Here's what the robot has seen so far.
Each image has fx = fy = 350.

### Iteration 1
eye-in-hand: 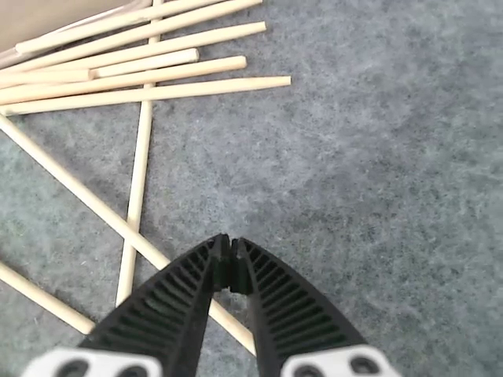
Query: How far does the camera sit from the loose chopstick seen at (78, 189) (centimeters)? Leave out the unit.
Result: 16.3
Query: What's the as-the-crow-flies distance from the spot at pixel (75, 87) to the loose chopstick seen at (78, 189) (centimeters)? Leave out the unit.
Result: 5.2

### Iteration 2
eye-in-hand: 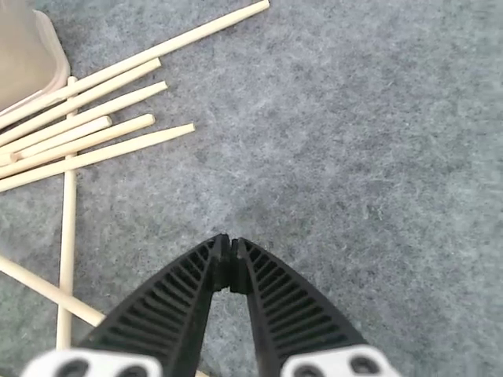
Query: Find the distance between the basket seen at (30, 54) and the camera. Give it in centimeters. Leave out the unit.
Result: 18.5
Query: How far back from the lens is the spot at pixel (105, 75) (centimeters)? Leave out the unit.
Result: 19.5
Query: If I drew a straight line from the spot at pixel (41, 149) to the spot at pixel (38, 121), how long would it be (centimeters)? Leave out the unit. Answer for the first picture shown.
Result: 2.3

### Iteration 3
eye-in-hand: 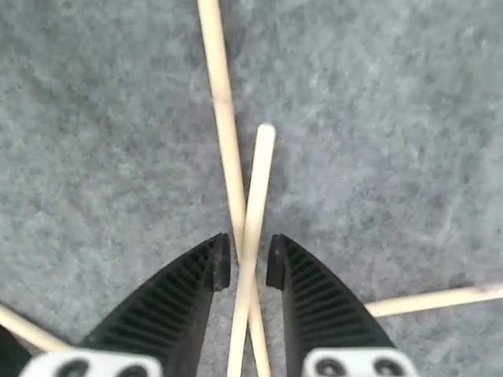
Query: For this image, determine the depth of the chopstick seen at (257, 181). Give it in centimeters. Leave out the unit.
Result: 12.0
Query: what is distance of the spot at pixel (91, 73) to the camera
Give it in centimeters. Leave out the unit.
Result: 11.0
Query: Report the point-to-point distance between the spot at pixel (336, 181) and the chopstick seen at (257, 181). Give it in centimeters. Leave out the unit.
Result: 2.8
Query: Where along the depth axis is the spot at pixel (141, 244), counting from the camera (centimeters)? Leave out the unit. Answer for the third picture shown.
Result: 13.4
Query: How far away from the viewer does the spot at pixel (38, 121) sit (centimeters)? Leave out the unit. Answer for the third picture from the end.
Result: 18.2

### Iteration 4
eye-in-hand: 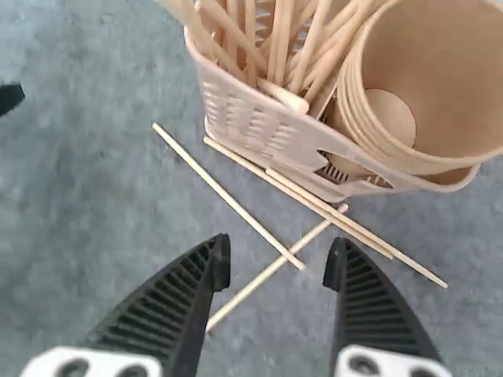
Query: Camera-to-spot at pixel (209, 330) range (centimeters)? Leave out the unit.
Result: 29.6
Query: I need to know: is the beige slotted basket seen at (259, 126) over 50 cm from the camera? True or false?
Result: False
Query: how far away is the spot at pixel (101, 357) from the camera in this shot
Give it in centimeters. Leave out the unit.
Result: 7.2
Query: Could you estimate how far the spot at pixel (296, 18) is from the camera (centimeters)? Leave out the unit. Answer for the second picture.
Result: 19.2
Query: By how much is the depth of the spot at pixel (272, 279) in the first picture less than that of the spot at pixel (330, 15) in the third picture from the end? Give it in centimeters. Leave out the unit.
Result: 8.1

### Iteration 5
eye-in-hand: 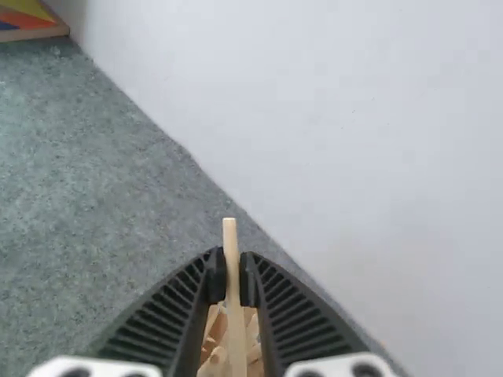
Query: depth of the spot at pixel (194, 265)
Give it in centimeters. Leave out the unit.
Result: 11.6
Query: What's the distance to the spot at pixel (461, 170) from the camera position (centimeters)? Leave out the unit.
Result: 27.4
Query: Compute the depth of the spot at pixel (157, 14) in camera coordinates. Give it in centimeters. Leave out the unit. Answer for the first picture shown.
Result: 18.2
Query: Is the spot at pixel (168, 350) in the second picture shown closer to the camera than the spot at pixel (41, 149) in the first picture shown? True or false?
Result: True
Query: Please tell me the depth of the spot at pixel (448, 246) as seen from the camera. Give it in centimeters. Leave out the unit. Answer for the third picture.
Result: 13.4
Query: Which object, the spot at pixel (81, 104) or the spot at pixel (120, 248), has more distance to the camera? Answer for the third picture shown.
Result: spot at pixel (120, 248)
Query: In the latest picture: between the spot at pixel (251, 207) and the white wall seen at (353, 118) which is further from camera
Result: spot at pixel (251, 207)
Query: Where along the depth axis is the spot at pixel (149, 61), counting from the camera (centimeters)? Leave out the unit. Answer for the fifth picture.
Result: 41.2
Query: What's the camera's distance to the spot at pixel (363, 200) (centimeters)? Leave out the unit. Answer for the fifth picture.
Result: 33.3
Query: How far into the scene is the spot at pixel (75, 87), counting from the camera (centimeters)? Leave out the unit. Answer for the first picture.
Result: 17.5
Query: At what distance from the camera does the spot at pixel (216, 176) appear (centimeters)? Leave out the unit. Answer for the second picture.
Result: 17.2
